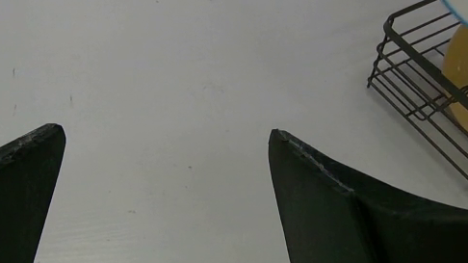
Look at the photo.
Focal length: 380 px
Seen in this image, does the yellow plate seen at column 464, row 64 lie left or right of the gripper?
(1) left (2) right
2
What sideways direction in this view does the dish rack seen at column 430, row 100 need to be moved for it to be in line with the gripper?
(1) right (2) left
2
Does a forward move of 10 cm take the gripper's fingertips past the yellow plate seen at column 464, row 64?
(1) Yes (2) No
2
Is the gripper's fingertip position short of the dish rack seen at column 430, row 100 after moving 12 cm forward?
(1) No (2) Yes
2
